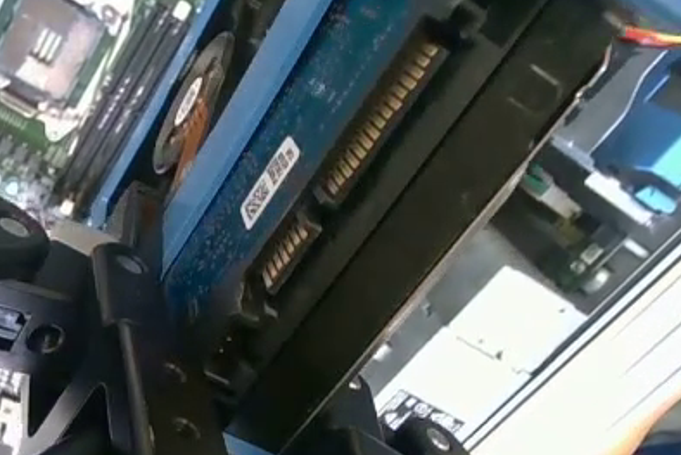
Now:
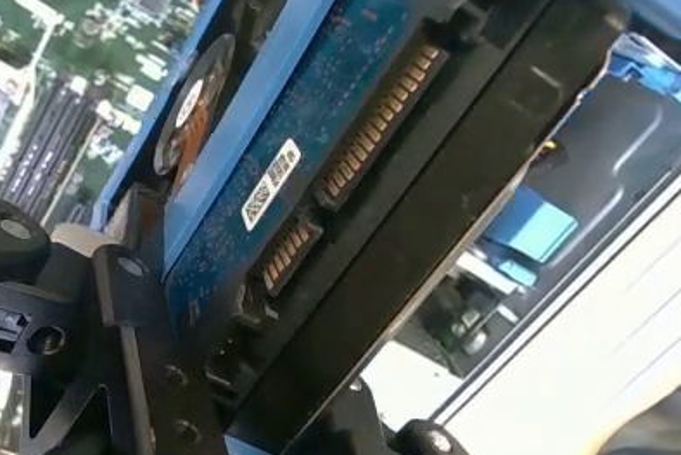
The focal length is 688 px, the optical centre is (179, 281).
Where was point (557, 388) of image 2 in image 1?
[630, 352]
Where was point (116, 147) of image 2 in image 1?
hidden
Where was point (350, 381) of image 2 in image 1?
on the gripper
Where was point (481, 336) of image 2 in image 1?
[602, 274]
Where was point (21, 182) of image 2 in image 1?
[109, 118]
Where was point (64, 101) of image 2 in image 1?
[162, 30]
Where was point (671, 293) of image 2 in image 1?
out of view
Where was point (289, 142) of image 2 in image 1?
moved
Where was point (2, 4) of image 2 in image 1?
out of view
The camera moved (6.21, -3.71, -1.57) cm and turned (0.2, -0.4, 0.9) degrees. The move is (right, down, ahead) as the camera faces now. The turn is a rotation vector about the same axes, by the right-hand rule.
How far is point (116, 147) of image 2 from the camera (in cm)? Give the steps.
Same point in image 1: hidden, so can't triangulate
Depth: about 44.9 cm
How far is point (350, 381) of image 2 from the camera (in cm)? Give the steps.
Same point in image 1: it moves with the camera, so can't triangulate
Depth: about 10.7 cm
